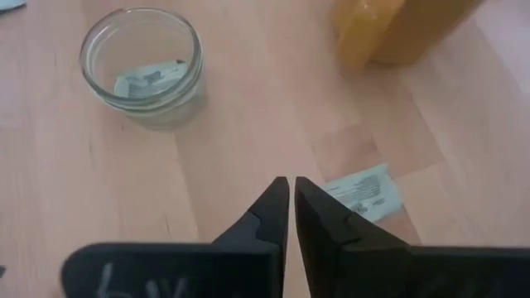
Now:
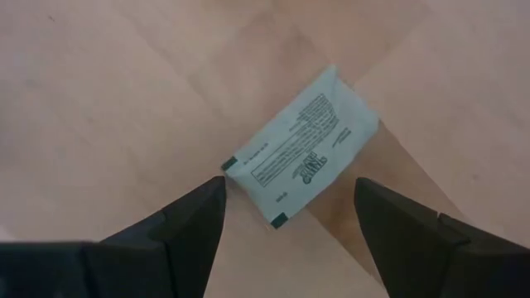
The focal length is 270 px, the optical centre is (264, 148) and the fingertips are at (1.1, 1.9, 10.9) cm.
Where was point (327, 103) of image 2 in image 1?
[377, 180]
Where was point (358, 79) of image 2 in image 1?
[398, 177]
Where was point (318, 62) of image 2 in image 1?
[378, 159]
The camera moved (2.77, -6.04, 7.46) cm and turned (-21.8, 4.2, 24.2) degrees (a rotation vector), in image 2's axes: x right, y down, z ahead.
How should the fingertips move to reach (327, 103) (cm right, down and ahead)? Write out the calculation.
In image 1: (377, 180)
Lens distortion: small
Corrected for the turn = (377, 180) rotated by (21.8, -4.2, -24.2) degrees = (342, 31)
Shift in y = 31 - 103 = -72 px
Pixels from centre = 31 - 148 = -117 px
Depth = (focal length * move down - pixels from centre * move ahead) / shift = (270 * (-6.04) - (-117) * 7.46) / (-72) = (-1630.8 - (-872.82)) / (-72) = -757.98 / (-72) = 10.5 cm
Right of the camera = (x - centre x) * depth / focal length = (327 - 264) * 10.5 / 270 = 2.5 cm
Down from the camera = (y - centre y) * depth / focal length = (103 - 148) * 10.5 / 270 = -1.8 cm
Offset = (right, down, depth) - fingertips = (2.5, -1.8, 10.5) - (1.1, 1.9, 10.9) = (1.4, -3.7, -0.4) cm
Would the fingertips close on that exact spot? no
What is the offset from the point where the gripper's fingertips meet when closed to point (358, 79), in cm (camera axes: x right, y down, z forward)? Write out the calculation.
In image 1: (398, 177)
Lens distortion: small
Corrected for the turn = (398, 177) rotated by (21.8, -4.2, -24.2) degrees = (361, 19)
Shift in y = 19 - 79 = -60 px
Pixels from centre = 19 - 148 = -129 px
Depth = (focal length * move down - pixels from centre * move ahead) / shift = (270 * (-6.04) - (-129) * 7.46) / (-60) = (-1630.8 - (-962.34)) / (-60) = -668.46 / (-60) = 11.1 cm
Right of the camera = (x - centre x) * depth / focal length = (358 - 264) * 11.1 / 270 = 3.9 cm
Down from the camera = (y - centre y) * depth / focal length = (79 - 148) * 11.1 / 270 = -2.8 cm
Offset = (right, down, depth) - fingertips = (3.9, -2.8, 11.1) - (1.1, 1.9, 10.9) = (2.8, -4.7, 0.2) cm
Would the fingertips close on that exact spot? no
